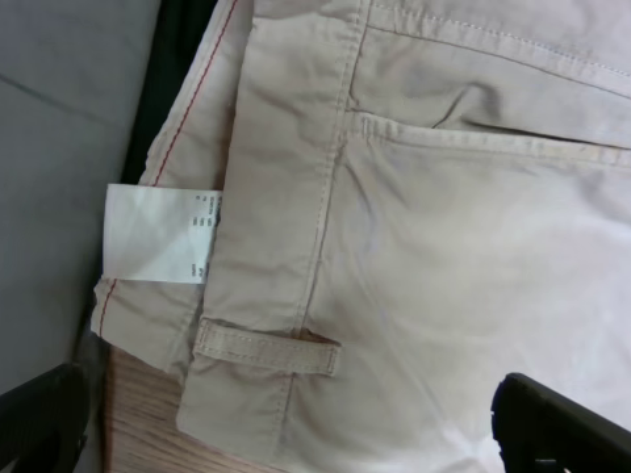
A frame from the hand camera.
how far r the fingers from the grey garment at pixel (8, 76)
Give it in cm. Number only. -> 17.9
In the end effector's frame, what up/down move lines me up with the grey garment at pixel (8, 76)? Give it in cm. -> up: 5.5
